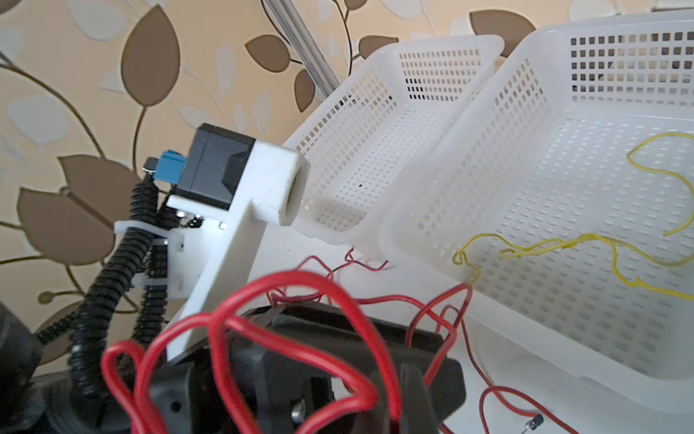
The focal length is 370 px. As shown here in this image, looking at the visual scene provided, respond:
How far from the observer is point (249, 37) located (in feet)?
2.379

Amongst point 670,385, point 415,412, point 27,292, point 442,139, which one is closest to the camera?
point 415,412

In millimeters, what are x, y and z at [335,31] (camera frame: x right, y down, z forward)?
(-19, -349, 720)

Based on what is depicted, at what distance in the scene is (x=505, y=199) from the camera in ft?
1.371

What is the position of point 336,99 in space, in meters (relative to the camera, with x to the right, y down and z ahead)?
(-0.012, -0.185, 0.608)

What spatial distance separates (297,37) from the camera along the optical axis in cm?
76.5

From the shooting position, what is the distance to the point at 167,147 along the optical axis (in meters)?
0.667

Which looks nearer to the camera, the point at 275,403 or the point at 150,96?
the point at 275,403

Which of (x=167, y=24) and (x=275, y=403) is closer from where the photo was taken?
(x=275, y=403)

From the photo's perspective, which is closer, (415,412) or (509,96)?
(415,412)

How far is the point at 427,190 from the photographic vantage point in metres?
0.369

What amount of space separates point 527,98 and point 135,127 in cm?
59.4

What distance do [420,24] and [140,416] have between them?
0.611m

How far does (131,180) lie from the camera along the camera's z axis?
0.642 metres

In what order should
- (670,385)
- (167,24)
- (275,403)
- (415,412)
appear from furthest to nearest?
1. (167,24)
2. (670,385)
3. (275,403)
4. (415,412)

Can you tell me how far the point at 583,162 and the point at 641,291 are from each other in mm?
158

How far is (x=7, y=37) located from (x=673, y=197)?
2.607 ft

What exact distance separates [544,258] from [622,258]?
0.066 meters

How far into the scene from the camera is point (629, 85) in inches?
14.75

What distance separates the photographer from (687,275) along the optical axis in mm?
277

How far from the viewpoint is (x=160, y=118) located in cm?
65.1

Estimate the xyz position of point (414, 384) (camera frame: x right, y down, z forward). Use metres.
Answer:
(0.016, 0.035, 0.087)

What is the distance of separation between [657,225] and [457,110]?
0.223 meters
